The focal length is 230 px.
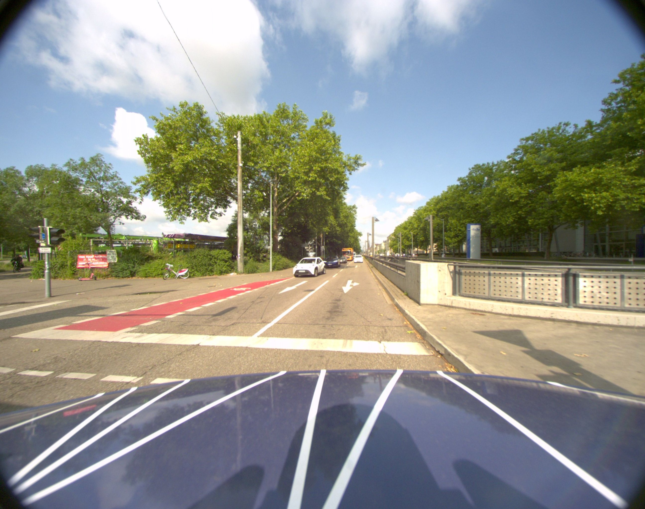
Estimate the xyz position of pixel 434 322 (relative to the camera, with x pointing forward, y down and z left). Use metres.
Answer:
(5.30, 1.53, -2.60)

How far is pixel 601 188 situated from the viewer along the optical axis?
52.7 feet

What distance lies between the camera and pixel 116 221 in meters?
16.0

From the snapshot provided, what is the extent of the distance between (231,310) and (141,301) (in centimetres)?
522

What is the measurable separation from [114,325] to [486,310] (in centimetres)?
864

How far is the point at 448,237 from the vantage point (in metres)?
51.7

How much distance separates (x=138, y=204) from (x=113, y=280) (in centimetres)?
559

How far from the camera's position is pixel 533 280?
1268 centimetres

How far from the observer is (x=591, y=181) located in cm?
1709

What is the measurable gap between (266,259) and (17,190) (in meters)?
19.8

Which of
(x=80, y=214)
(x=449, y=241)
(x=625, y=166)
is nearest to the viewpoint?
(x=80, y=214)

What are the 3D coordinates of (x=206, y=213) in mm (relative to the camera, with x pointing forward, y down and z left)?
(18112, -3520, 9411)

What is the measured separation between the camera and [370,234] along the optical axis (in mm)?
54465

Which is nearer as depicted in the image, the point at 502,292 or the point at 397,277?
the point at 502,292

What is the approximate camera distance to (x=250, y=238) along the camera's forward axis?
2109cm

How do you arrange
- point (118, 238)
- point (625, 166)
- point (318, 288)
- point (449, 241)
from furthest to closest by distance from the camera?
point (449, 241) → point (118, 238) → point (625, 166) → point (318, 288)

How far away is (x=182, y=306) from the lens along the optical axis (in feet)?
27.0

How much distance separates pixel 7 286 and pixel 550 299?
82.5ft

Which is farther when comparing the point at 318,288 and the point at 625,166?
the point at 625,166

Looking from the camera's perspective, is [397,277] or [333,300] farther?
[397,277]

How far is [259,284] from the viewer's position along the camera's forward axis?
13.9 metres

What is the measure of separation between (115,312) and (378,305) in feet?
29.9

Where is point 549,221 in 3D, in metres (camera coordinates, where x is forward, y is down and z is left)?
(23.68, -3.67, -23.60)
